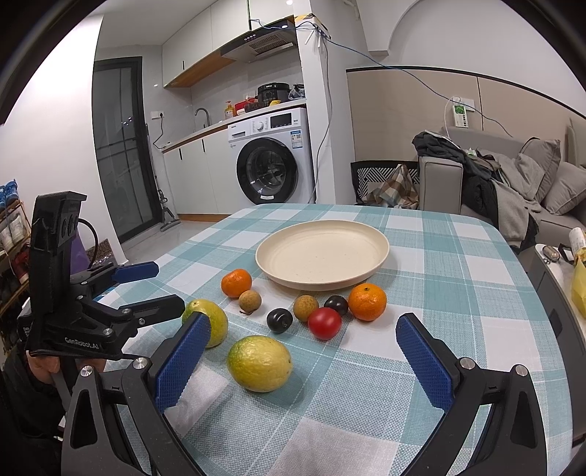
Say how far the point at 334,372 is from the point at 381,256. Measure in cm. About 19.2 cm
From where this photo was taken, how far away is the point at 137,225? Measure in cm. About 197.1 cm
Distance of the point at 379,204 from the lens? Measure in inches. About 62.7 in
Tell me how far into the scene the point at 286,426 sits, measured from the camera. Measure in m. About 0.133 m
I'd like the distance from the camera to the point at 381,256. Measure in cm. About 31.4 cm
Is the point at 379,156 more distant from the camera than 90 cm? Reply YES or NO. YES
